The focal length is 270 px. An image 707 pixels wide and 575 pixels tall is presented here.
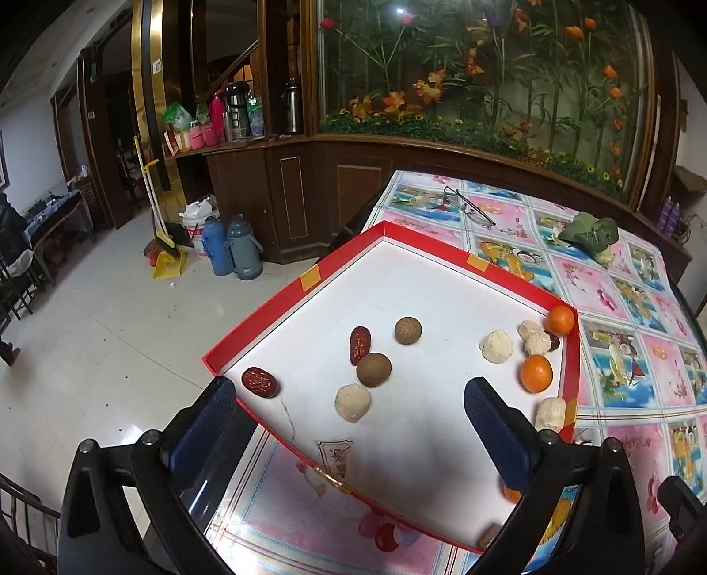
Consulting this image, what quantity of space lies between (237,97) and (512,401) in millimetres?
1720

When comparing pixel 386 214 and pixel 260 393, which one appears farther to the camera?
pixel 386 214

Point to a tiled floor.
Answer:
(111, 332)

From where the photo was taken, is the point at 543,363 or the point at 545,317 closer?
the point at 543,363

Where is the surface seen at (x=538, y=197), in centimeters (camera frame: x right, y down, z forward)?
(86.4, -46.8, 97.1)

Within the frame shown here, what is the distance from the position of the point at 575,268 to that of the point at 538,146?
3.302ft

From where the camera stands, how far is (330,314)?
235mm

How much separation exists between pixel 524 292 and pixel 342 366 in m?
0.208

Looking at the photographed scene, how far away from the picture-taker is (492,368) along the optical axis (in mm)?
197

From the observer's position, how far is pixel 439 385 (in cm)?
18.6

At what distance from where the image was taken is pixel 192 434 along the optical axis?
64 mm

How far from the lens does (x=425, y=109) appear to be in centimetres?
95.8

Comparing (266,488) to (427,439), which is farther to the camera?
(427,439)

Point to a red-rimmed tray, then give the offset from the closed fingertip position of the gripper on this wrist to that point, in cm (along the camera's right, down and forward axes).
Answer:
(336, 261), offset (-1.3, -7.2, 13.4)

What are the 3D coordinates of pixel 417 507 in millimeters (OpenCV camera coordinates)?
(40, 124, 124)

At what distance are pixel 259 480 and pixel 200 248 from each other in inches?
66.16

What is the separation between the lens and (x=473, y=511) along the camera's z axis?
0.387 ft

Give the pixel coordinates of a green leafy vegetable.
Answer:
(590, 232)

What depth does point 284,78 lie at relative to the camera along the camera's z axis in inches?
40.31

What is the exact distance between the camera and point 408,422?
166mm
